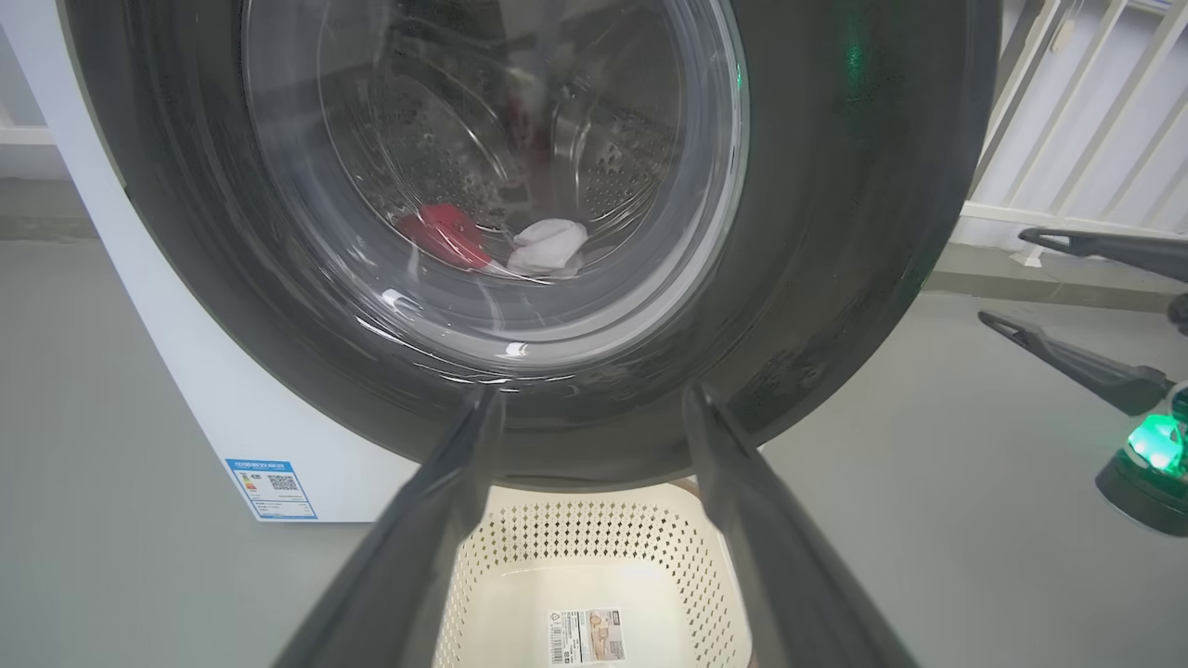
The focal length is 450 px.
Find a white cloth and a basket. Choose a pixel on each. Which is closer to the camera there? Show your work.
White cloth: pixel (550, 239), depth: about 45.8 cm
Basket: pixel (591, 583), depth: about 55.9 cm
Comparison: 45.8 < 55.9
Answer: white cloth
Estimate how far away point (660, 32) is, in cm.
31.3
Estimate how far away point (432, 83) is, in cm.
36.8
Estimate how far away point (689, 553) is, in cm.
53.0
